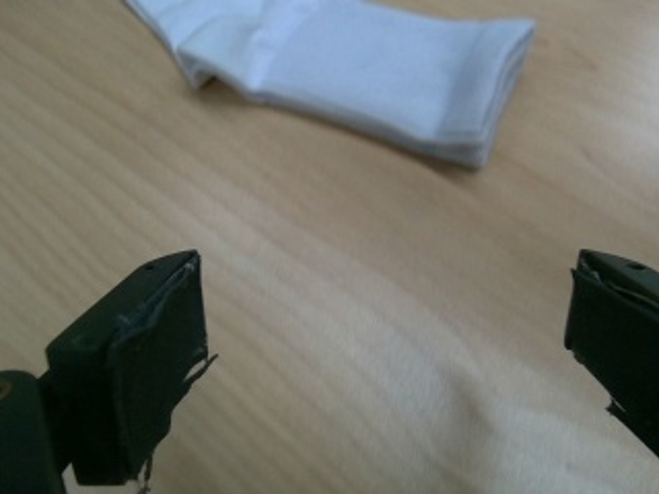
Compute the norm of the vector from the spot at (x=377, y=427) to the spot at (x=561, y=451). (in centimetres) Round it. -> 6 cm.
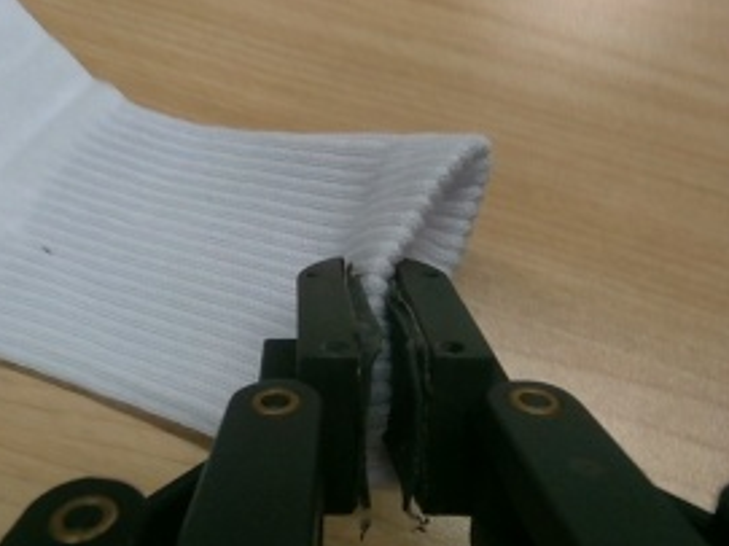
Compute the norm of the vector from the spot at (x=130, y=4) to the spot at (x=617, y=332). (in centimetres) Round it. -> 16 cm.
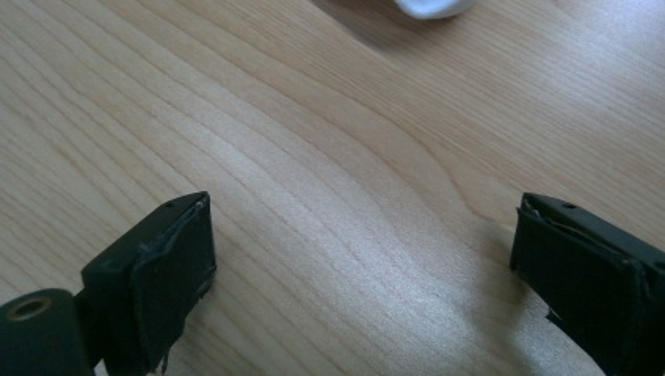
Compute the norm of the vector from the spot at (x=305, y=187) to the spot at (x=601, y=199). (in centimetres) Round it. -> 10 cm.
